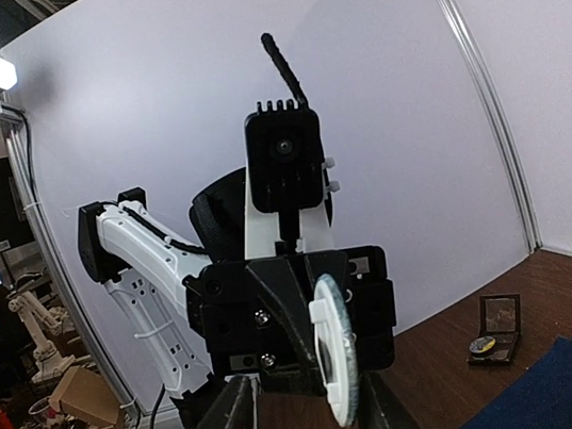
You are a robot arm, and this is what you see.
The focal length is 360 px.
The extra depth of the surface at (468, 44) over the surface at (128, 196) is 26 centimetres.
The extra depth of the surface at (28, 290) over the surface at (319, 25) is 43 centimetres.
The extra depth of the surface at (46, 120) over the surface at (264, 224) is 44 centimetres.
The depth of the surface at (246, 4) is 65 centimetres.
The Euclidean distance from the surface at (28, 290) to the surface at (468, 44) measures 159 centimetres.
The segment joining the surface at (246, 4) and the surface at (46, 120) has a length of 49 centimetres.
